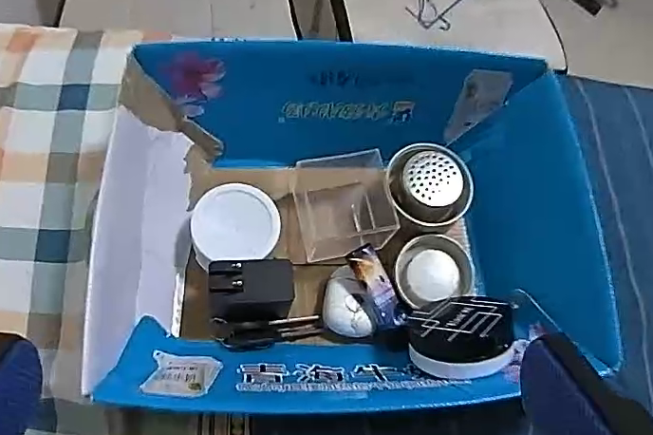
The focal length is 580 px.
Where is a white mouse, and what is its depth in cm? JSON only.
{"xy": [347, 306], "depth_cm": 41.8}
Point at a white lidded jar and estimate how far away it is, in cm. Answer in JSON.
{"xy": [233, 225], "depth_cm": 42.6}
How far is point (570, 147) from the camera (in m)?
0.395
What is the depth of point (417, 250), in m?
0.439
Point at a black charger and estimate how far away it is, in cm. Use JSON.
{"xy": [252, 287], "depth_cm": 39.1}
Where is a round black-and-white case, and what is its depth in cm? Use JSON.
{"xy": [461, 339], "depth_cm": 34.3}
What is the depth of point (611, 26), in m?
1.625
